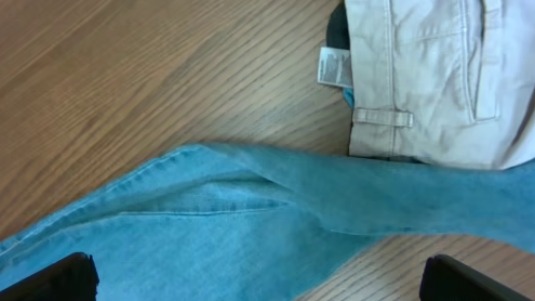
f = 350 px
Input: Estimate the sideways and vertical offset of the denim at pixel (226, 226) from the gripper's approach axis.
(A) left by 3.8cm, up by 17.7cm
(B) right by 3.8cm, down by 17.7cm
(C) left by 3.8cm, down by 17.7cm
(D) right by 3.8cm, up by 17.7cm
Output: C
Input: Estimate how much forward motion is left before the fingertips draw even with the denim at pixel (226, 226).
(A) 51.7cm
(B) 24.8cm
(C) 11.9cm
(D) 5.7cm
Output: B
